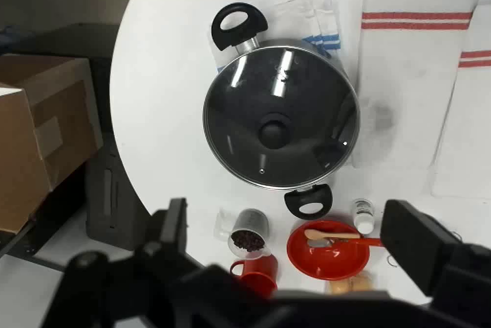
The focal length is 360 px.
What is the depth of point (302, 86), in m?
0.535
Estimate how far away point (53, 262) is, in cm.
141.3
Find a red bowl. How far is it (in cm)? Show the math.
Position in the image: (328, 260)
Edges: (287, 250), (369, 250)
Apparent span = 369 − 287 = 82 px
Real span ≈ 16.8 cm
Distance = focal length × real span ÷ apparent span = 360 × 16.8 ÷ 82 = 73.8 cm
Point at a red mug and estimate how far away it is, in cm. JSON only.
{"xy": [259, 268], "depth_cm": 83.4}
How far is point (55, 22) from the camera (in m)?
1.525
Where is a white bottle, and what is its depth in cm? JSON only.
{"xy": [363, 216], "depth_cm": 69.5}
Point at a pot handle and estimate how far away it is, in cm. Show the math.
Position in the image: (254, 25)
Edges: (211, 36), (260, 11)
Apparent span = √((260 − 211)² + (36 − 11)²) = 55 px
Real span ≈ 7.9 cm
Distance = focal length × real span ÷ apparent span = 360 × 7.9 ÷ 55 = 51.7 cm
